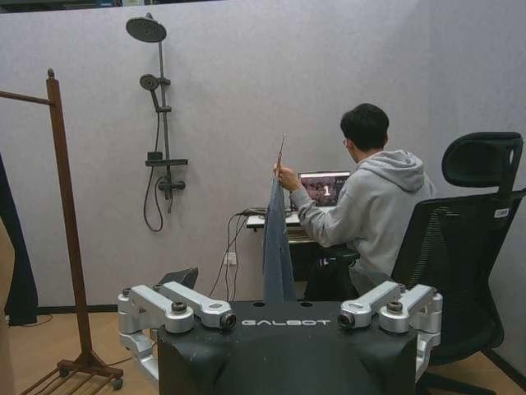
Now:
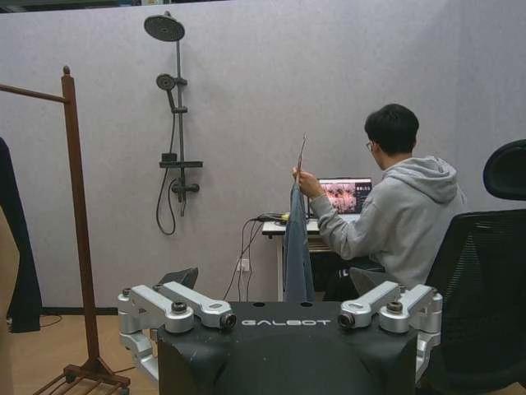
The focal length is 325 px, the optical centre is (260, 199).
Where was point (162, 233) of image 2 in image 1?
[150, 230]
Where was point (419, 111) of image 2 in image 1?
[393, 107]
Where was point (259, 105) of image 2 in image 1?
[241, 103]
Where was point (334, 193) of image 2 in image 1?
[315, 187]
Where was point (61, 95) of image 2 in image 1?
[46, 97]
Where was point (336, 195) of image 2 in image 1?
[317, 188]
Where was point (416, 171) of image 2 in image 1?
[385, 163]
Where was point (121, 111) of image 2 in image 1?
[105, 111]
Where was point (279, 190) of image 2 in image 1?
[262, 185]
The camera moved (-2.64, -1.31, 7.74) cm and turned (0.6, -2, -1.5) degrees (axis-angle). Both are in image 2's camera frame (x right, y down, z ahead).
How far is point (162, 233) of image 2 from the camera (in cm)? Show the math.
In image 1: (150, 230)
Lens distortion: small
Without the rotation = (150, 230) rotated by (-0.6, 2, 1.5) degrees = (162, 230)
Disparity in y = 230 - 233 = -3 px, too small to triangulate
Depth by eye ~ 232.0 cm
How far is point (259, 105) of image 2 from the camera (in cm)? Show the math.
In image 1: (241, 103)
Lens distortion: small
Without the rotation = (241, 103) rotated by (-0.6, 2, 1.5) degrees = (255, 106)
Disparity in x = 255 - 259 = -4 px, too small to triangulate
Depth by eye ~ 217.8 cm
